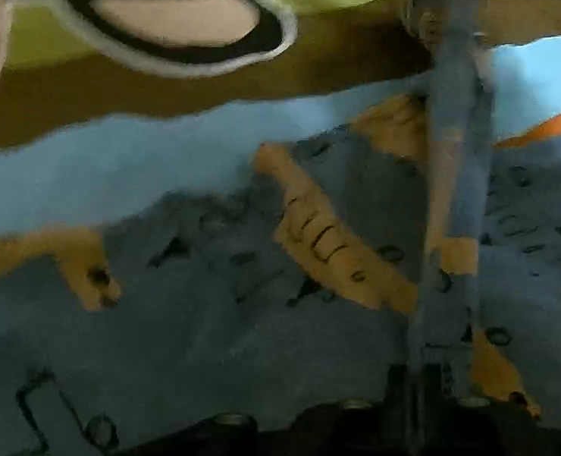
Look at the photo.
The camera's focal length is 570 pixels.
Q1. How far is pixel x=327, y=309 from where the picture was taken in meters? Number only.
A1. 0.198

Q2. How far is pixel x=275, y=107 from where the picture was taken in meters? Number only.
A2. 0.261

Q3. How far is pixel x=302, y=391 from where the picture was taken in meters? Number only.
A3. 0.178

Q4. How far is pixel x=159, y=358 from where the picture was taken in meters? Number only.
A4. 0.174

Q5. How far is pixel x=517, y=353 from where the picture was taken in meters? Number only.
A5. 0.203

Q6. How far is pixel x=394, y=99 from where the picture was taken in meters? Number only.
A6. 0.275

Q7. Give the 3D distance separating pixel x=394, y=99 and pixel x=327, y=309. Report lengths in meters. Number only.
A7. 0.128

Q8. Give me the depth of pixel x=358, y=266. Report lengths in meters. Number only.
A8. 0.210

